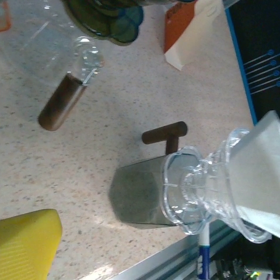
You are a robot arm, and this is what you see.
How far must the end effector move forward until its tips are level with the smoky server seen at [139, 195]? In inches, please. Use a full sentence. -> Projected onto the approach axis, the distance from the fingertips to the smoky server seen at [139, 195] comes to 5.2 inches.
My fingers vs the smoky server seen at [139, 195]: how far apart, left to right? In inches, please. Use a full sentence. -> For the fingers to line up with the smoky server seen at [139, 195], the hand should shift 1.4 inches left.
